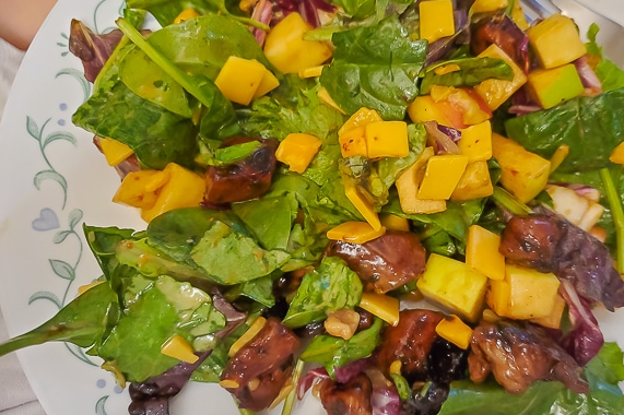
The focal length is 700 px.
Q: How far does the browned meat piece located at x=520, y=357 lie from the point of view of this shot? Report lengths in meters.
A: 0.207 meters
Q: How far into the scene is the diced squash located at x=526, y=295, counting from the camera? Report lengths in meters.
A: 0.214 meters
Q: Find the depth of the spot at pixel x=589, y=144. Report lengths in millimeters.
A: 222 millimeters
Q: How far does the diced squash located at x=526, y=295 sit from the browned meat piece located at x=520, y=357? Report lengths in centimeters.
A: 1.9 centimeters
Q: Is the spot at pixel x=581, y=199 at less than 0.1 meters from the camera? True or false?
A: false
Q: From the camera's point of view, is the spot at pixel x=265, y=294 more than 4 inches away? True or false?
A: true
